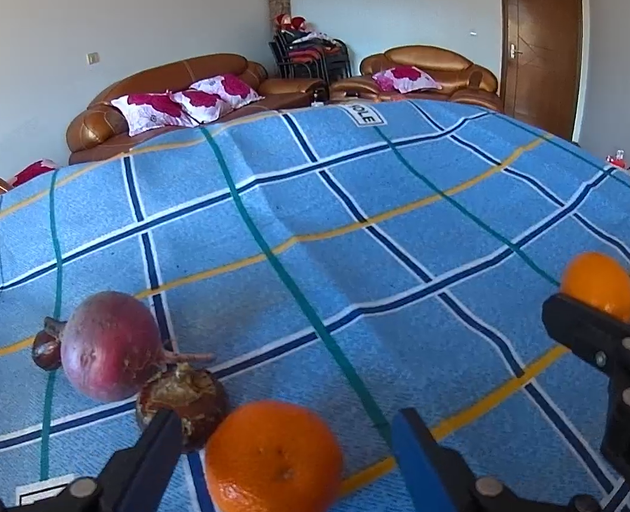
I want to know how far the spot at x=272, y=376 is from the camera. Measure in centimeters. 16.2 centimetres
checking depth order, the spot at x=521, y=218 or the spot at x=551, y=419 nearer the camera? the spot at x=551, y=419
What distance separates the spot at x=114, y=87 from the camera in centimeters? 217.6 centimetres
